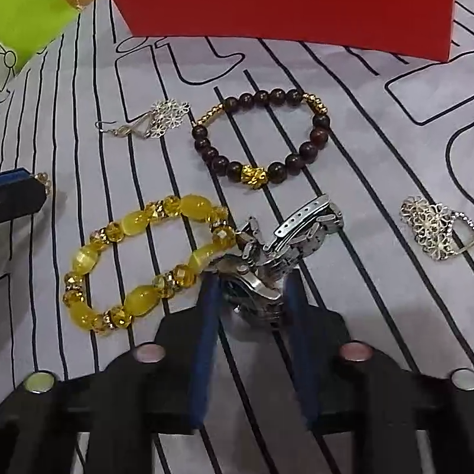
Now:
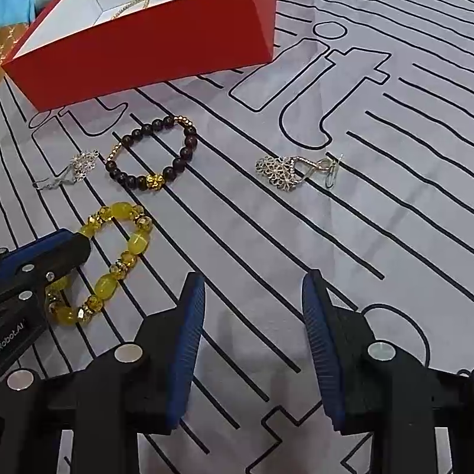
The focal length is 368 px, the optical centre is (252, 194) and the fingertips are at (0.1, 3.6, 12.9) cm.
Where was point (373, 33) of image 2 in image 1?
out of view
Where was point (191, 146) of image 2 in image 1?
[318, 143]
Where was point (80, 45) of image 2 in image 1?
out of view
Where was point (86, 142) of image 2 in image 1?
[178, 90]
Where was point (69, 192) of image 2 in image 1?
[136, 149]
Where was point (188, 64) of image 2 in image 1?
[338, 28]
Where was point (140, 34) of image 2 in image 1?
out of view
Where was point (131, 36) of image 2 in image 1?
out of view
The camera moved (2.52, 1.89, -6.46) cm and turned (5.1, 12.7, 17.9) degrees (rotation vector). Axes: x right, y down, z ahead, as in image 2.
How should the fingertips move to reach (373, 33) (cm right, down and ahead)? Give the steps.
Match in image 1: out of view, so can't triangulate
Depth ~ 24.0 cm
Right of the camera ~ 8.9 cm
Down from the camera ~ -11.8 cm
From the fingertips = (right, down, depth) - fingertips = (8.9, -11.8, 24.0) - (0.1, 3.6, 12.9) = (8.8, -15.4, 11.1) cm
Would closing now pinch that exact spot? no
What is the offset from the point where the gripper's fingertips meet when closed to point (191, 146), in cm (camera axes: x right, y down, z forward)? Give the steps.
Match in image 1: (318, 143)
Lens distortion: small
With the camera's turn undone = (318, 143) rotated by (-5.1, -12.7, -17.9) degrees = (223, 171)
Shift in x = 223 - 191 = 32 px
Pixels from centre = 223 - 252 = -29 px
Depth = (focal length * move right - pixels from centre * move ahead) / shift = (368 * 2.52 - (-29) * (-6.46)) / 32 = (927.36 - 187.34) / 32 = 740.02 / 32 = 23.1 cm
Right of the camera = (x - centre x) * depth / focal length = (191 - 252) * 23.1 / 368 = -3.8 cm
Down from the camera = (y - centre y) * depth / focal length = (146 - 194) * 23.1 / 368 = -3.0 cm
From the fingertips = (right, down, depth) - fingertips = (-3.8, -3.0, 23.1) - (0.1, 3.6, 12.9) = (-3.9, -6.6, 10.2) cm
Would closing now pinch that exact spot? no
